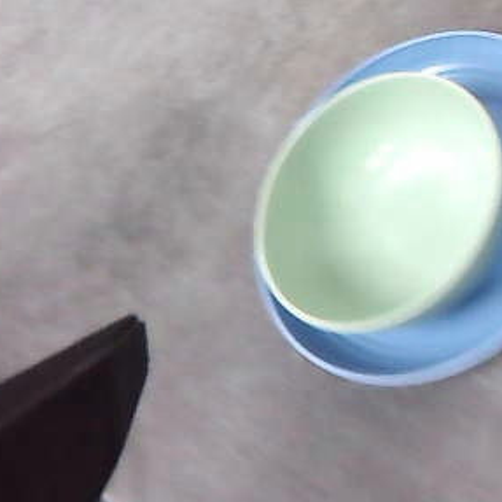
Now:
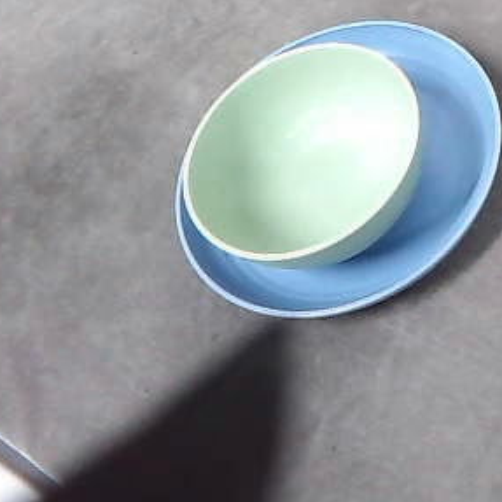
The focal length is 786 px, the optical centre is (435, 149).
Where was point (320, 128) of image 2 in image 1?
[399, 158]
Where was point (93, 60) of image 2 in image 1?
[170, 91]
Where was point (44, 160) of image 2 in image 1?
[132, 203]
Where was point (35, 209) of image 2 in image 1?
[128, 257]
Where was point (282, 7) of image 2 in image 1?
[351, 17]
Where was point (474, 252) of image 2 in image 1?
out of view
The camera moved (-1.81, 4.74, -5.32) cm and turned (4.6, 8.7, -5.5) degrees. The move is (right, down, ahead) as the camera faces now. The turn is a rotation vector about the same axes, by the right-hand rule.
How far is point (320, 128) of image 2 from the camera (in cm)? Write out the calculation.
Same point in image 1: (399, 158)
Lens distortion: small
With the camera's turn undone = (399, 158) rotated by (-4.6, -8.7, 5.5) degrees = (274, 213)
Disparity in y = 213 − 128 = 85 px
Pixels from centre = 213 − 149 = 64 px
Depth = (focal length × move down − pixels from centre × move ahead) / disparity = (786 × 4.74 − 64 × (-5.32)) / 85 = (3725.64 − (-340.48)) / 85 = 4066.12 / 85 = 47.8 cm
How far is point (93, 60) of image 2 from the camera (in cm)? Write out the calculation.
Same point in image 1: (170, 91)
Lens distortion: small
With the camera's turn undone = (170, 91) rotated by (-4.6, -8.7, 5.5) degrees = (35, 120)
Disparity in y = 120 − 60 = 60 px
Pixels from centre = 120 − 149 = -29 px
Depth = (focal length × move down − pixels from centre × move ahead) / disparity = (786 × 4.74 − (-29) × (-5.32)) / 60 = (3725.64 − 154.28) / 60 = 3571.36 / 60 = 59.5 cm
